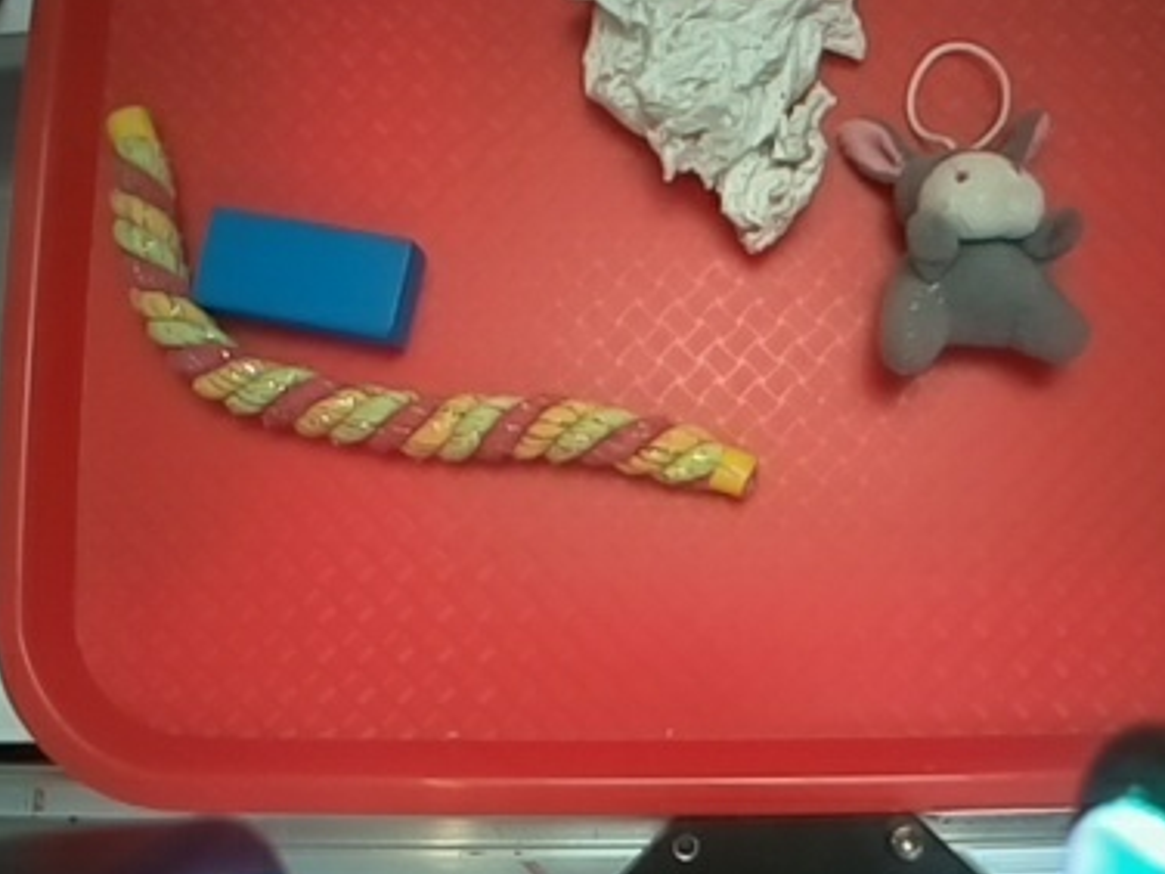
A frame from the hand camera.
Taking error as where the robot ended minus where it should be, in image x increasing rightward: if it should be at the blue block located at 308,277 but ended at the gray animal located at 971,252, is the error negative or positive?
positive

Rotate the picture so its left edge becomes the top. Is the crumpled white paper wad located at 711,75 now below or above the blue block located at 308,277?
below

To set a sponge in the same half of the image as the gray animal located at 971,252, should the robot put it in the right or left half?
right

